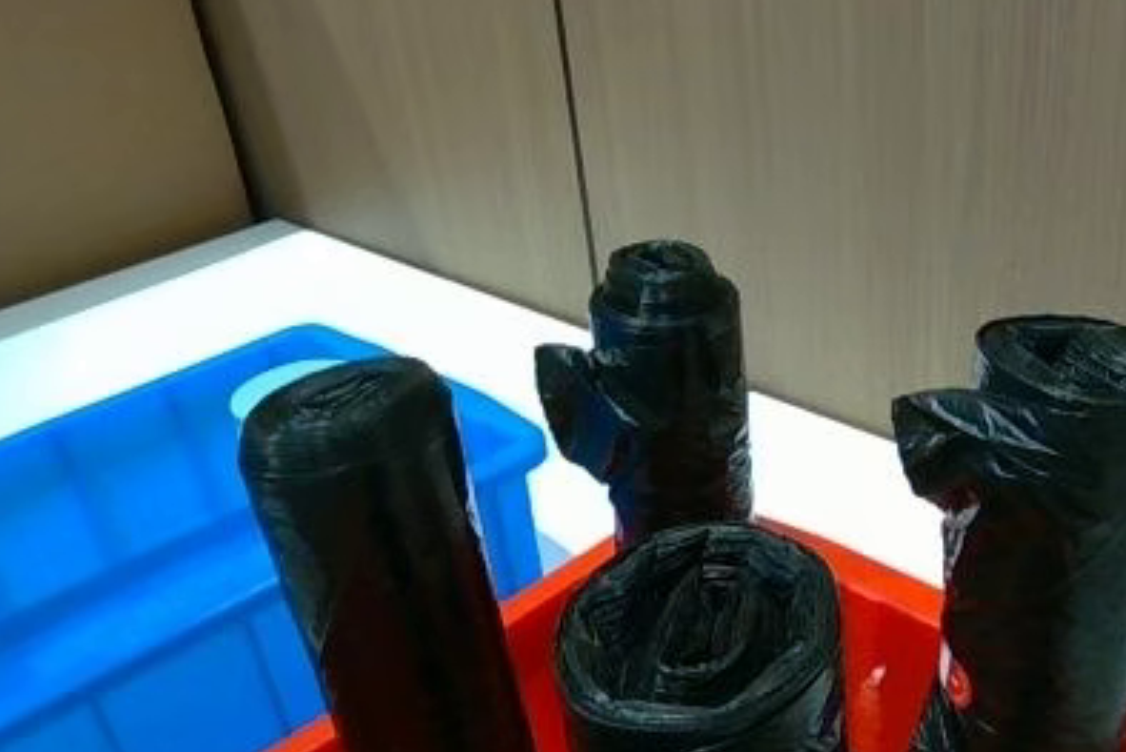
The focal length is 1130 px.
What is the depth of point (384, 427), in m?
0.218
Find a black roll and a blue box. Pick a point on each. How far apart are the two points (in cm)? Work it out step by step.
Black roll: at (352, 456), depth ~ 21.5 cm
Blue box: at (30, 636), depth ~ 43.7 cm
Offset across the image ~ 20.3 cm
Depth offset = 43.7 - 21.5 = 22.2 cm
Distance = sqrt(offset across the image**2 + depth offset**2) = sqrt(20.3**2 + 22.2**2) = 30.1 cm
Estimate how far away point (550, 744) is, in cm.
32.7
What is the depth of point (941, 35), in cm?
41.7
